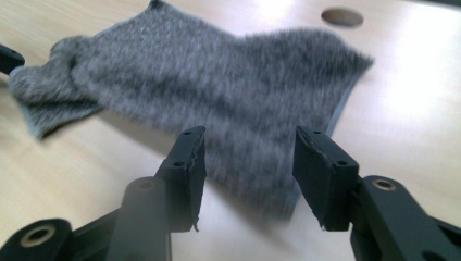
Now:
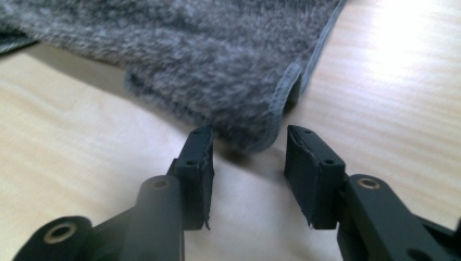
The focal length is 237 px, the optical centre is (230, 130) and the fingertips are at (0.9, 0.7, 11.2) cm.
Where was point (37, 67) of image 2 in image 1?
[107, 130]
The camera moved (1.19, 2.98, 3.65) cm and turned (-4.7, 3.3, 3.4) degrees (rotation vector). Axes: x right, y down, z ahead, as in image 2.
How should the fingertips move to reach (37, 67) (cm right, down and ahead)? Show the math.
In image 1: (107, 130)
Lens distortion: small
Corrected for the turn = (107, 130) rotated by (4.7, -3.3, -3.4) degrees = (88, 118)
Parallax in x = 88 - 37 = 51 px
Pixels from centre = 88 - 230 = -142 px
Depth = (focal length * move right - pixels from centre * move ahead) / parallax = (237 * 1.19 - (-142) * 3.65) / 51 = (282.03 - (-518.3)) / 51 = 800.33 / 51 = 15.7 cm
Right of the camera = (x - centre x) * depth / focal length = (37 - 230) * 15.7 / 237 = -12.8 cm
Down from the camera = (y - centre y) * depth / focal length = (67 - 130) * 15.7 / 237 = -4.2 cm
Offset = (right, down, depth) - fingertips = (-12.8, -4.2, 15.7) - (0.9, 0.7, 11.2) = (-13.7, -4.9, 4.5) cm
Is that point where the fingertips would close? no
